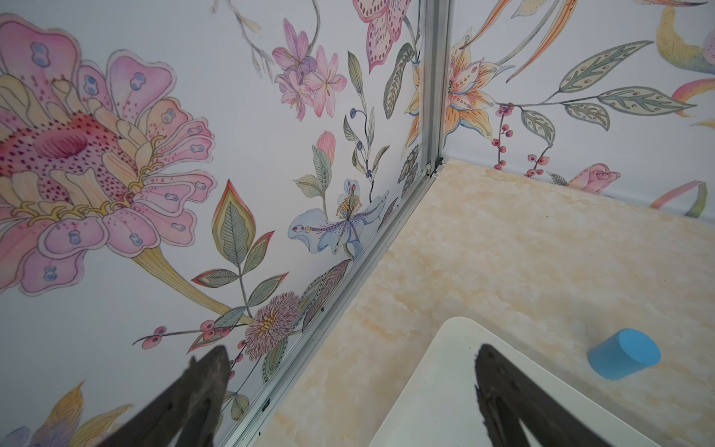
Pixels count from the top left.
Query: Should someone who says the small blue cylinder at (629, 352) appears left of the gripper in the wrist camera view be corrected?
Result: yes
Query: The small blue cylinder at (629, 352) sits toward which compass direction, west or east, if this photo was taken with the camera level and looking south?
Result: west
